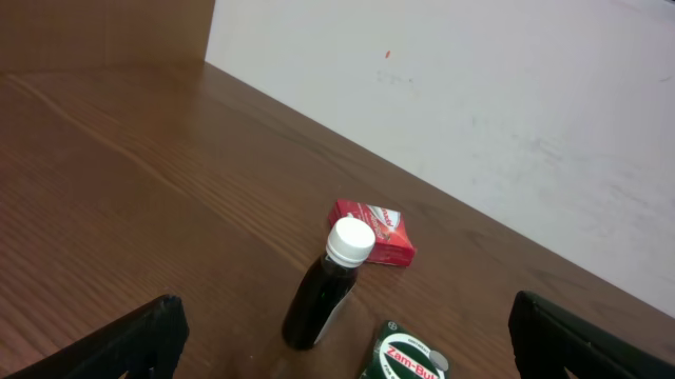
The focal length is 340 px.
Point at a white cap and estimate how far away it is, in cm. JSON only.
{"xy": [350, 243], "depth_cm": 21.7}
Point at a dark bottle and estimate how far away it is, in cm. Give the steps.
Pixel: (329, 280)
Edge pixels: (306, 272), (346, 294)
Size in pixels = sqrt((346 - 306)^2 + (294 - 272)^2) = 46 px
Real size: about 3.1 cm
Distance = focal length * real size / size in pixels = 340 * 3.1 / 46 = 22.9 cm
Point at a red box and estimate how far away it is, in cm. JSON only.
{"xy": [394, 251], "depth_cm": 37.6}
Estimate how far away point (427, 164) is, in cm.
62.0
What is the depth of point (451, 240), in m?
0.493
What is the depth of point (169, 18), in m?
0.596
